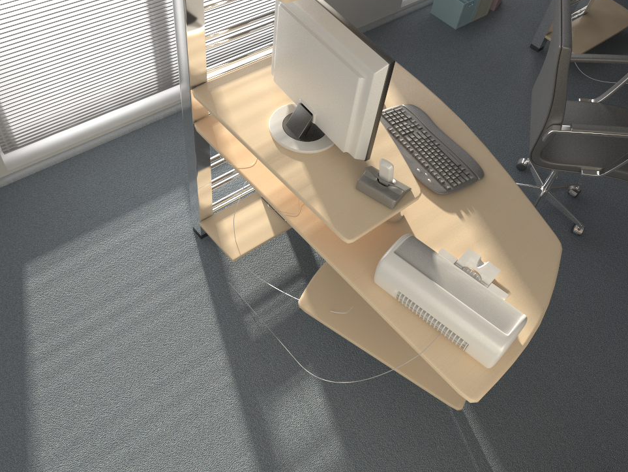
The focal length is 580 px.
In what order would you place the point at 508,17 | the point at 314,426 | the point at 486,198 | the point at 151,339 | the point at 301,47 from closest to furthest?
the point at 301,47
the point at 486,198
the point at 314,426
the point at 151,339
the point at 508,17

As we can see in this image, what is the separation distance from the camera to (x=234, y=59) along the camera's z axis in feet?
7.07

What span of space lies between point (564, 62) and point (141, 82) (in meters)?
2.07

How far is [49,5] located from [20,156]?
785mm

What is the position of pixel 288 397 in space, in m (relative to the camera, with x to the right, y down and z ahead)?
(-0.10, 0.65, 2.32)

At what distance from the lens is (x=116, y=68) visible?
2922 millimetres

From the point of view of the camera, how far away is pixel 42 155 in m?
2.90

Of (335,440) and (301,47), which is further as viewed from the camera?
(335,440)

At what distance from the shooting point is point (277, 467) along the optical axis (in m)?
2.15

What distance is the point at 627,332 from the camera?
8.86 ft

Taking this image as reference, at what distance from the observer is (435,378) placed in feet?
7.03

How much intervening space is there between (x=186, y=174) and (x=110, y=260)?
2.04 ft

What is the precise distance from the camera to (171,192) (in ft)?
9.56

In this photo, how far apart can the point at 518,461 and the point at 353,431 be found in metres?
0.66

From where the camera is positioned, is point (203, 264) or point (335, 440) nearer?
point (335, 440)

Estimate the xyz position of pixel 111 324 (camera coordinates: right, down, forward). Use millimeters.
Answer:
(-856, 372, 2436)

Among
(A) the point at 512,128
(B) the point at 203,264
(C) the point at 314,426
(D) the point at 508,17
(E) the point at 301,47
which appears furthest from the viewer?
(D) the point at 508,17

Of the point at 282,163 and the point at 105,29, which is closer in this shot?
the point at 282,163

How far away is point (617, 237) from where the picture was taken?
10.0 feet

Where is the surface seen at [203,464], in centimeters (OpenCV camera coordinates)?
(-41, 84, 213)

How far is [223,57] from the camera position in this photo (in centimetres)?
337

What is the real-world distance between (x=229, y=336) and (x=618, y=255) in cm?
203

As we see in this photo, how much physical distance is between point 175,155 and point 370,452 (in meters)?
1.79
